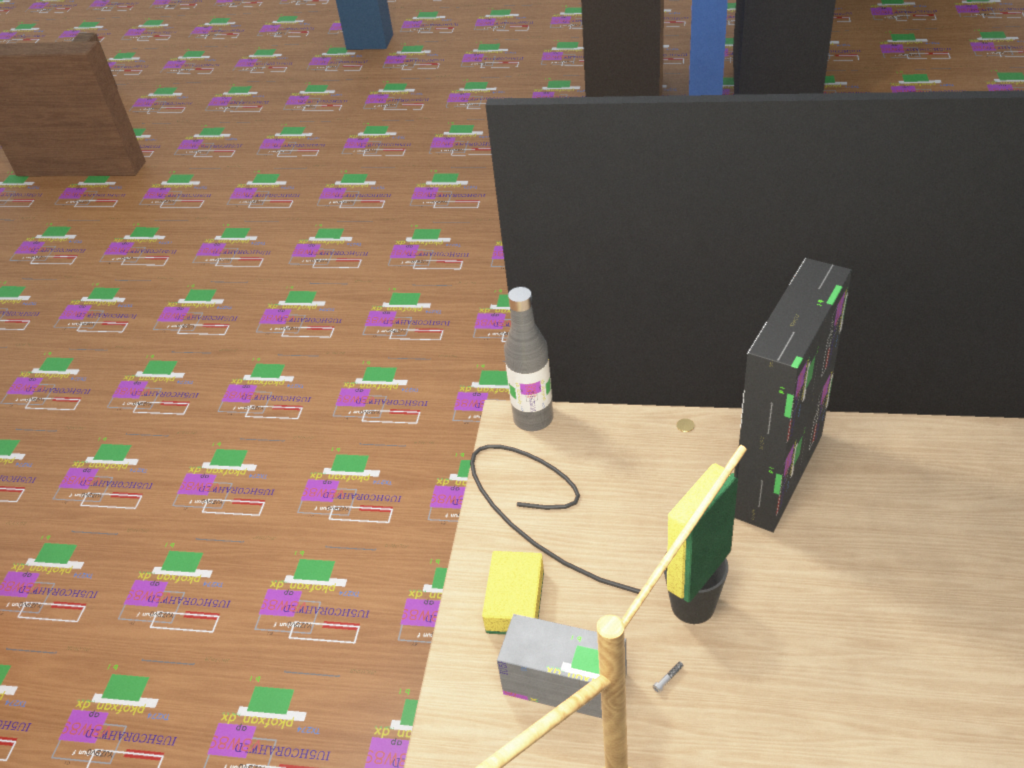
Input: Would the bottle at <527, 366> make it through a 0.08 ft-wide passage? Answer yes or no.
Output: no
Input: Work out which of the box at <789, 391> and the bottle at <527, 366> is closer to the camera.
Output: the box
